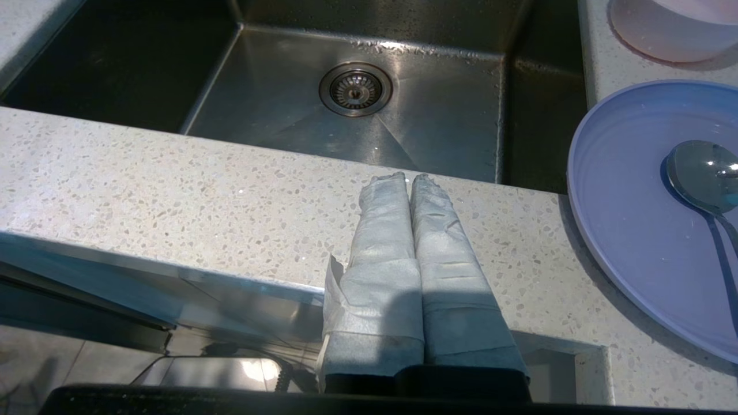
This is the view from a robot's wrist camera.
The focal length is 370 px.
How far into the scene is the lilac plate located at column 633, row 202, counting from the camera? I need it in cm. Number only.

24.6

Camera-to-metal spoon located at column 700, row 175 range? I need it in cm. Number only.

24.3

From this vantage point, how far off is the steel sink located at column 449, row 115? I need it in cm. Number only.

58.0

